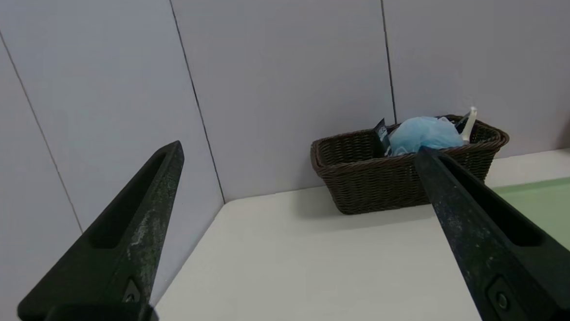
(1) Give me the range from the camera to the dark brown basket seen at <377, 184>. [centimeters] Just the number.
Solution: 50
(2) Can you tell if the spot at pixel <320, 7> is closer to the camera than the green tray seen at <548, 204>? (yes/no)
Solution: no
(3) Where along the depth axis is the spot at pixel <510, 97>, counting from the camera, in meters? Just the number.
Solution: 0.61
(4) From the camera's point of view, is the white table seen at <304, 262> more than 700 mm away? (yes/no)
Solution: no
